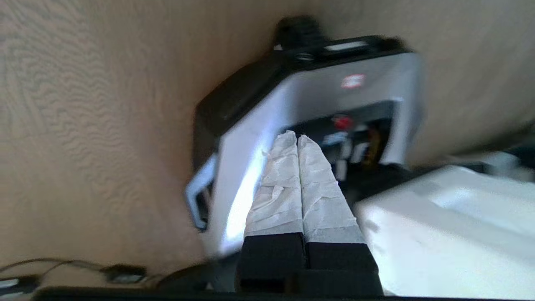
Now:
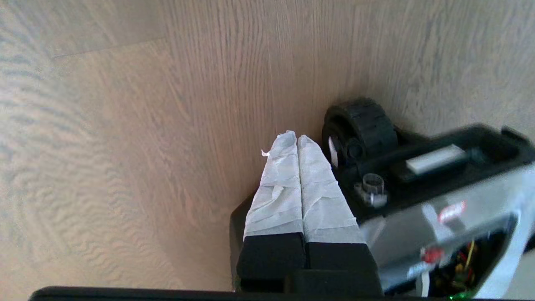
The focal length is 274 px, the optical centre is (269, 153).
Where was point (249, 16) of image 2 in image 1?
out of view
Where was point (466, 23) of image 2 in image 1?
out of view
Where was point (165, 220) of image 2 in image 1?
[137, 111]
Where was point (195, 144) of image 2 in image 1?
[168, 39]
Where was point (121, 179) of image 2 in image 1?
[102, 62]
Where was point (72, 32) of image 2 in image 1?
out of view
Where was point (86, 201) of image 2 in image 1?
[68, 79]
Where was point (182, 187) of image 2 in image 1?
[154, 79]
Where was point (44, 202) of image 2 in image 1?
[28, 72]
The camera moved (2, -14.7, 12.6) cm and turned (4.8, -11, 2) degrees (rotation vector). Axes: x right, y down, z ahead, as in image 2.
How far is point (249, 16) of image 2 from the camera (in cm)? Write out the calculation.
Match in image 1: out of view, so can't triangulate
Depth by eye ≈ 34.6 cm
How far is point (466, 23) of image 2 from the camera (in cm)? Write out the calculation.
Match in image 1: out of view, so can't triangulate
Depth by eye ≈ 47.2 cm
